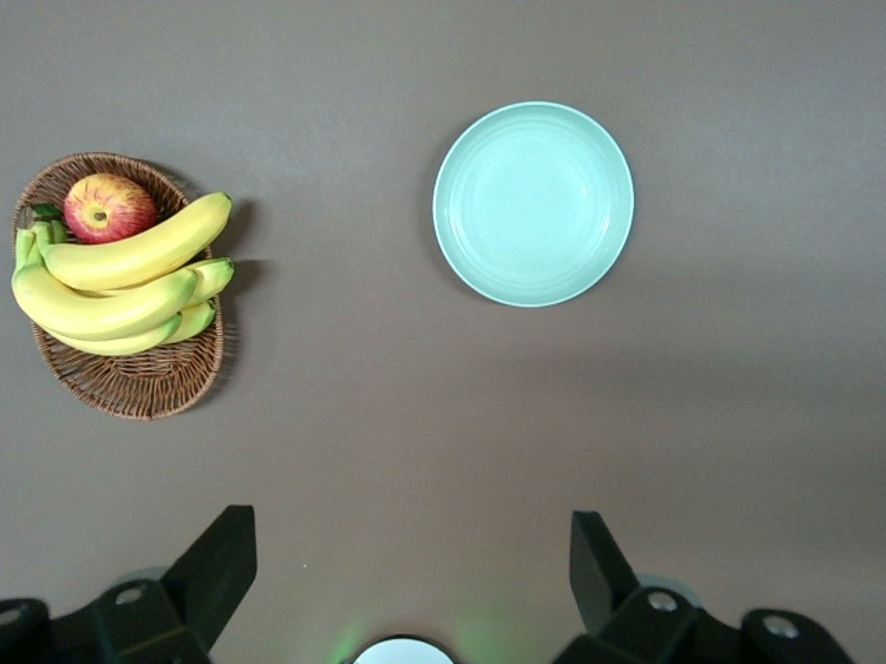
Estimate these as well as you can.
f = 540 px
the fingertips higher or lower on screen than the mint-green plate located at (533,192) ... lower
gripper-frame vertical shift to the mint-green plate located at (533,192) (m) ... 0.176 up
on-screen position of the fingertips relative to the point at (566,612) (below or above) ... above
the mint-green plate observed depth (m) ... 0.545
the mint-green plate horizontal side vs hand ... right
